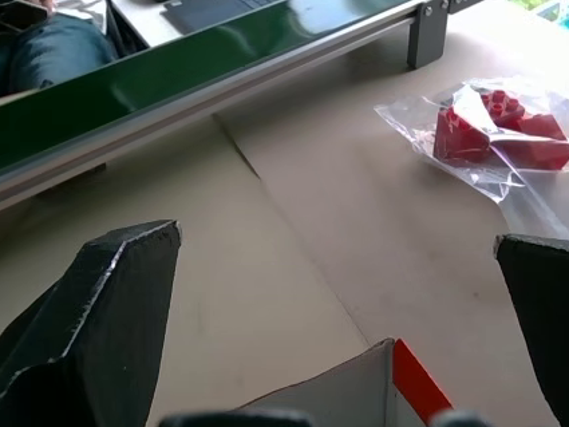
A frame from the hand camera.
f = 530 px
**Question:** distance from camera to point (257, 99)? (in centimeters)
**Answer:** The depth is 45.5 centimeters.

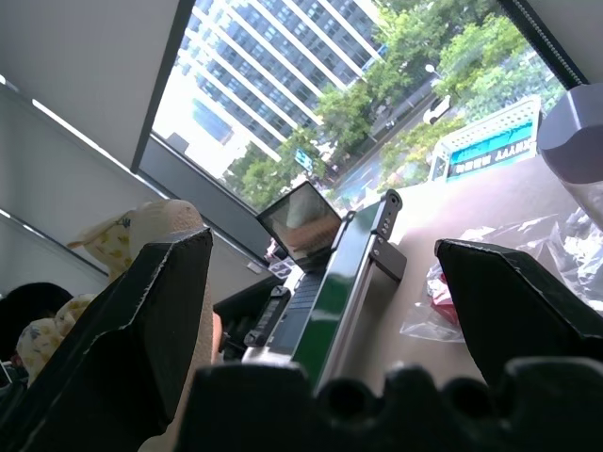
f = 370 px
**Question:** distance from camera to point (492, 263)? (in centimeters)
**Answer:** The depth is 7.6 centimeters.

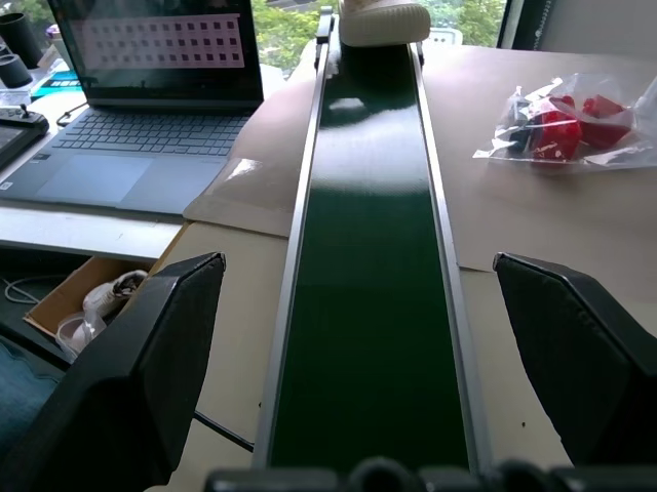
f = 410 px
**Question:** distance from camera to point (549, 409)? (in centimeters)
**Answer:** The depth is 7.7 centimeters.

